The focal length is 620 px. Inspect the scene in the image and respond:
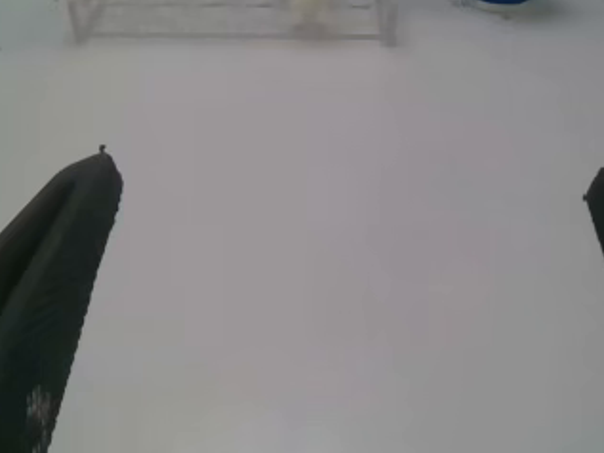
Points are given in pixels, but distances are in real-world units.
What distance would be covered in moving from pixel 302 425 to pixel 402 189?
0.15 metres

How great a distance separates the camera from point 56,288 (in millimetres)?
89

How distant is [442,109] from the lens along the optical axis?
39.4 cm

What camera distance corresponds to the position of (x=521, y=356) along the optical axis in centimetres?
26.2

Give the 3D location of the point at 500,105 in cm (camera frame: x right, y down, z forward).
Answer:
(12.9, -7.8, 39.8)

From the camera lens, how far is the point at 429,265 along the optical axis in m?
0.30

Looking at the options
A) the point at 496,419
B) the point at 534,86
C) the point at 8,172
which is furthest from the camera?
the point at 534,86

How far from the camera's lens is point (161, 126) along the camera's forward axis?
0.38 meters

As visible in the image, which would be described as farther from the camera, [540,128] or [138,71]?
[138,71]

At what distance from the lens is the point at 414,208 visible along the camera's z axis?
1.076ft

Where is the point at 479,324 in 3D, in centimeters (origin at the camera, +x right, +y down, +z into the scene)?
(7.8, 4.3, 27.4)

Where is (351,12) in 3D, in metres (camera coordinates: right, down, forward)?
(0.039, -0.168, 0.480)

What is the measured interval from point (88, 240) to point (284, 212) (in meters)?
0.22

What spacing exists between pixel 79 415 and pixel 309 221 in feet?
0.46

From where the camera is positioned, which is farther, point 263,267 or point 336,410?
point 263,267

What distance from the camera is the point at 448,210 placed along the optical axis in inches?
12.88

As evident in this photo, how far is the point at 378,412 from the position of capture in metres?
0.24

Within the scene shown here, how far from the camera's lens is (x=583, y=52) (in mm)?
448

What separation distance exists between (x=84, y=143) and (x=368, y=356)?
215 millimetres

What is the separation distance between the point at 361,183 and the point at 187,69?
6.43 inches

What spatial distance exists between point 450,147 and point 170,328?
0.643ft

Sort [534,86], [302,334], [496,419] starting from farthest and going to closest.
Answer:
[534,86] → [302,334] → [496,419]
